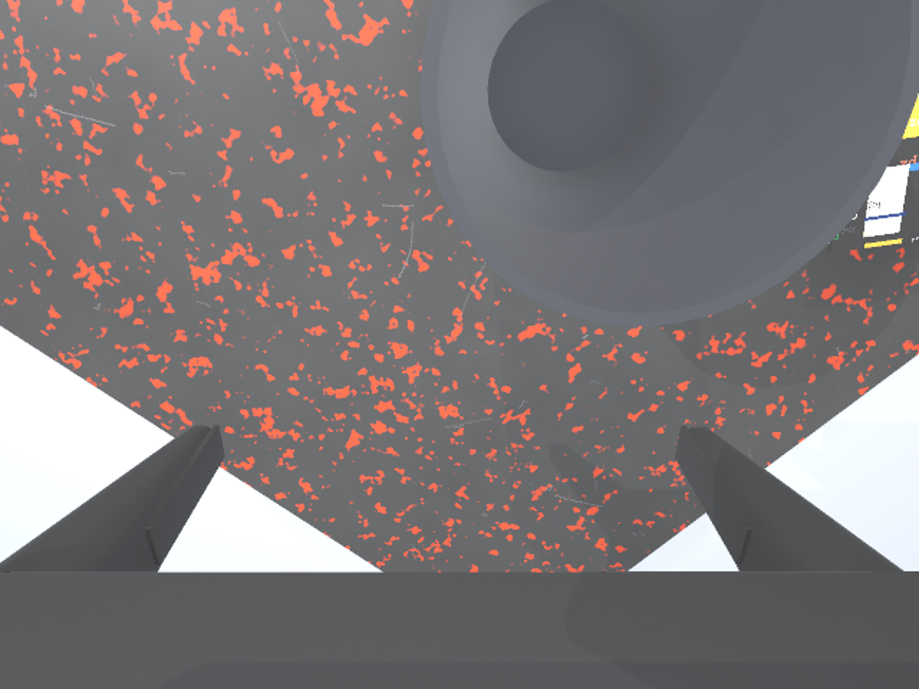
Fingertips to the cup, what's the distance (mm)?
~128 mm

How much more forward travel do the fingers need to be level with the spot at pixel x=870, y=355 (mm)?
~124 mm

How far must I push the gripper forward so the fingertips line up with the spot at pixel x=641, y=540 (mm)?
~124 mm

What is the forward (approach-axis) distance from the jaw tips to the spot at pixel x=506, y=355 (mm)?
~126 mm

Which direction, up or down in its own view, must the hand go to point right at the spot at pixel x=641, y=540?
down

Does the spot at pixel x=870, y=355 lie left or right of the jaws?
right

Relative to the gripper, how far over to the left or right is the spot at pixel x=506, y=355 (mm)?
right by 23 mm

